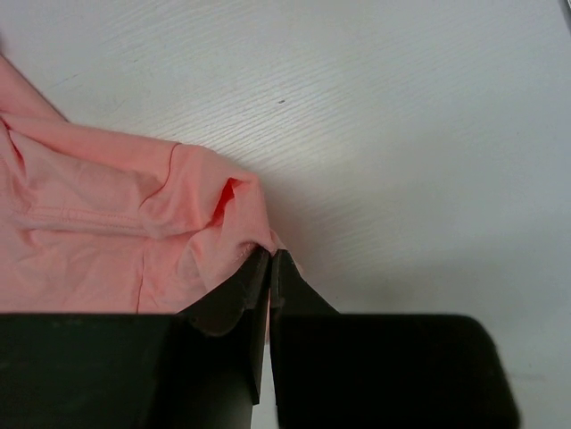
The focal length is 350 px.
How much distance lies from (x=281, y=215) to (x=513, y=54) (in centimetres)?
19.0

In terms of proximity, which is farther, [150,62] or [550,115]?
[150,62]

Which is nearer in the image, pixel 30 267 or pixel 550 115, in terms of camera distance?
pixel 550 115

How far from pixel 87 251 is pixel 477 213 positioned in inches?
11.37

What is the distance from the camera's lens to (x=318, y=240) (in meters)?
0.255

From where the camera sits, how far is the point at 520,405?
24.3cm

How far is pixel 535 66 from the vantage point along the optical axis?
0.748 feet

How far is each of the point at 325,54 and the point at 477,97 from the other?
0.355ft

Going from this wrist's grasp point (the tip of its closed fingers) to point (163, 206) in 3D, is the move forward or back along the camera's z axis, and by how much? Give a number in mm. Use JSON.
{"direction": "forward", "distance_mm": 89}

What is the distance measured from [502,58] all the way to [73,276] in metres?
0.350

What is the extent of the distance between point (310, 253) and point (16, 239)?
0.754 ft

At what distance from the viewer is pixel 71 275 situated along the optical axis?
27.3cm

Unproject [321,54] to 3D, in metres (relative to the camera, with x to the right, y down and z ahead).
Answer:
(0.025, -0.117, 0.247)

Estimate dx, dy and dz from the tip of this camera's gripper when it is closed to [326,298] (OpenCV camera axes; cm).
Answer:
(3.6, 4.1, 10.8)

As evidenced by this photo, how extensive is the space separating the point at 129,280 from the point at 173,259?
0.043m

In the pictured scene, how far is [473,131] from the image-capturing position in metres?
0.236

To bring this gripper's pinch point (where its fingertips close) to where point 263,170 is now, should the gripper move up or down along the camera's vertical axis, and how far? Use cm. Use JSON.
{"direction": "up", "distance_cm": 5.3}

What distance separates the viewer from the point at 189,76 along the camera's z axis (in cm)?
26.1

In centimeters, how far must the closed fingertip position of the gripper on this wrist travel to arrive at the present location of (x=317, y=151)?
12.5

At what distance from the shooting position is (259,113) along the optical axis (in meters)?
0.255

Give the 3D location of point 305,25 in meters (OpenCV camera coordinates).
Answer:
(0.014, -0.138, 0.247)

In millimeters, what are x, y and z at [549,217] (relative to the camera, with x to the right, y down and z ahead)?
(178, -1, 233)

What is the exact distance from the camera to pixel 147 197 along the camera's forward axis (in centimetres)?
24.2

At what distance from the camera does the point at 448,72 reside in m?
0.236
